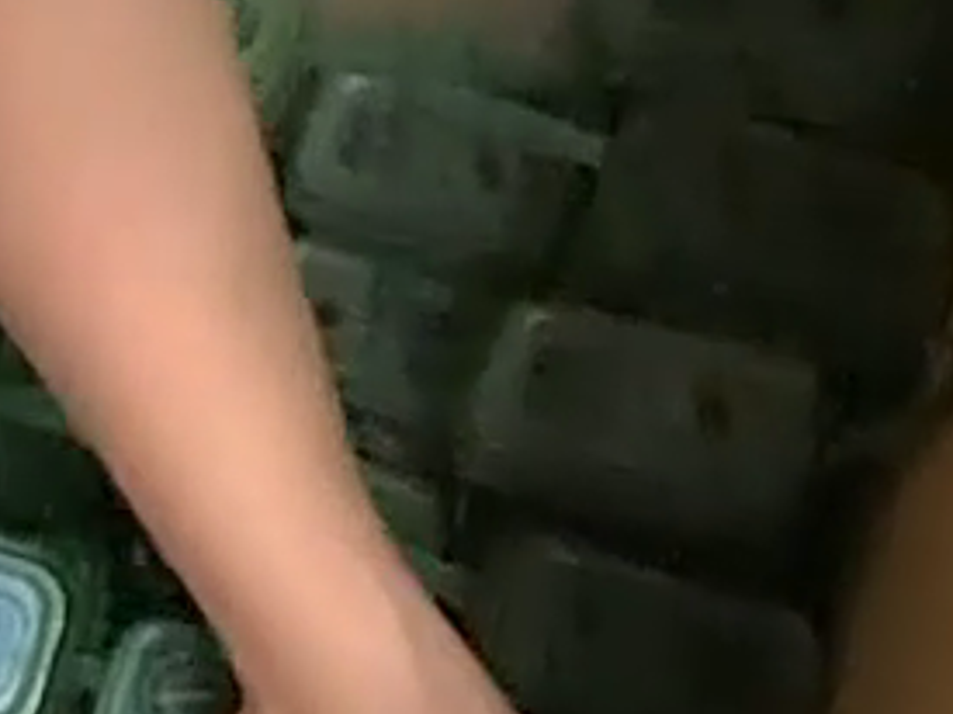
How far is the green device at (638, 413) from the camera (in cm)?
51.2
